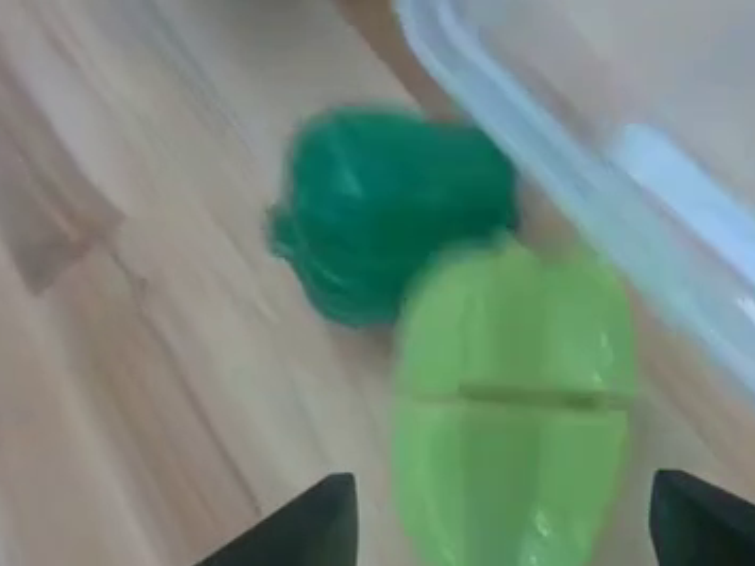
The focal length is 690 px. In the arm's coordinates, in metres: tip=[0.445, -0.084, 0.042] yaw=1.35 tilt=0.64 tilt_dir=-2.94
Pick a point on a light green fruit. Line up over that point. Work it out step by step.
Light green fruit: pixel (515, 375)
Where the gripper would land: (535, 501)
Error right in the image ≈ -0.003 m
Error up in the image ≈ 0.024 m
Image right, in the arm's axes = (cos(yaw), sin(yaw)) = (cos(1.35), sin(1.35)) = (0.219, 0.976)
Image up, in the arm's axes = (-sin(yaw), cos(yaw)) = (-0.976, 0.219)
Move = error right × image right + error up × image up = -0.003 × (0.219, 0.976) + 0.024 × (-0.976, 0.219) = (-0.024, 0.002) m
New position = tip + move = (0.445, -0.084) + (-0.024, 0.002) = (0.421, -0.082) m
Distance to move = √((-0.024)² + 0.002²) = 0.024 m
Already lined up (within 0.02 m)? 0.024 ≥ 0.02, so no
